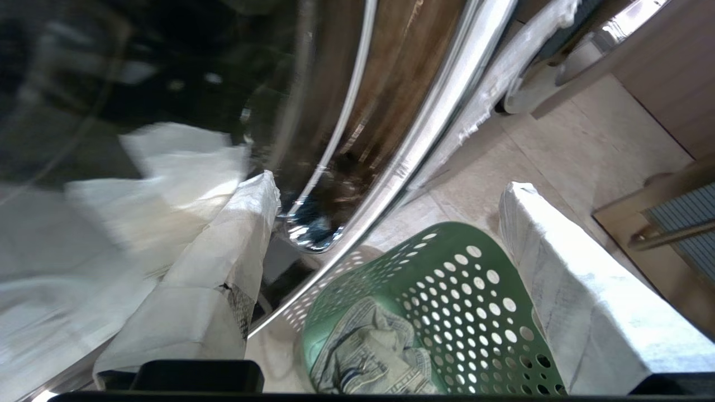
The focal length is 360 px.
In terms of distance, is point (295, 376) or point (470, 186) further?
point (470, 186)

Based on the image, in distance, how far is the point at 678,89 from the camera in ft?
3.62

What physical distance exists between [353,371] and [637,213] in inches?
30.02

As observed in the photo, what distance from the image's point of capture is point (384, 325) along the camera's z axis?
2.031 ft

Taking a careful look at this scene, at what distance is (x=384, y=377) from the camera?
0.54 meters

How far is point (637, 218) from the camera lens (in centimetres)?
85.0

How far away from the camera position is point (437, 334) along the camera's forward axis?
60.9 centimetres

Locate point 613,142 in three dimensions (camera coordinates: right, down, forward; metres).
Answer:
(0.778, -0.198, 1.089)

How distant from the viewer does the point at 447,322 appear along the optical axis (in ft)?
1.89

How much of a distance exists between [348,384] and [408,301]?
0.17 m

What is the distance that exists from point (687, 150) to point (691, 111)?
0.426 feet

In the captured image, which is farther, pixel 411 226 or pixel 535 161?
pixel 535 161

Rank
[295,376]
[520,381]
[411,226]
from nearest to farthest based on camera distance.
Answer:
[520,381] < [295,376] < [411,226]

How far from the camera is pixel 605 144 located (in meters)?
1.07

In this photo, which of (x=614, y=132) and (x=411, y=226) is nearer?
(x=411, y=226)

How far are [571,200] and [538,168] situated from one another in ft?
0.38

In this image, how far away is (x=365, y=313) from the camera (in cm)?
64.3

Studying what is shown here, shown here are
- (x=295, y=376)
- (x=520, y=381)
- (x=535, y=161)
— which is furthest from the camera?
(x=535, y=161)

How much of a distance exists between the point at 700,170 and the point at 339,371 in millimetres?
801

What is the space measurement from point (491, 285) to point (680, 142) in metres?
1.16

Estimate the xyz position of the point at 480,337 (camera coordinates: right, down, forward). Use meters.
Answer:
(0.179, 0.190, 0.529)

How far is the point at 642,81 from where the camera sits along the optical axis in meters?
1.17

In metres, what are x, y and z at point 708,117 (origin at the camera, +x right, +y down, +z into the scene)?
(1.054, -0.271, 1.078)
